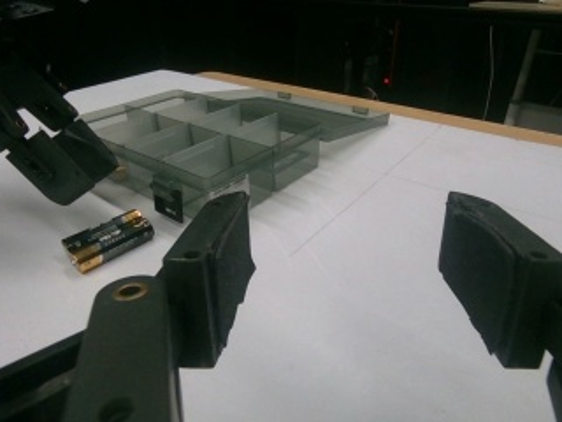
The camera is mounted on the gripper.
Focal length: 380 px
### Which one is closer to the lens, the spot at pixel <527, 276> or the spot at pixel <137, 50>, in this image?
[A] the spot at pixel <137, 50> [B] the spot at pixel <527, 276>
B

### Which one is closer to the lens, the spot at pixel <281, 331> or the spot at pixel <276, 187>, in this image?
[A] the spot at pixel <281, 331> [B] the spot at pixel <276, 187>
A

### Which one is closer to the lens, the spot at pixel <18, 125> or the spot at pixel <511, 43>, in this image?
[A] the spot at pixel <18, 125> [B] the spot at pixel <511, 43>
A

